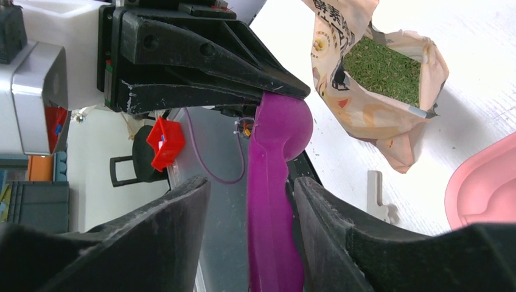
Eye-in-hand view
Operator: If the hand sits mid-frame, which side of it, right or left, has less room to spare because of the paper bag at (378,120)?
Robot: Right.
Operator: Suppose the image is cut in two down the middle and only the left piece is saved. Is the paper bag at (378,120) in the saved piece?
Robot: No.
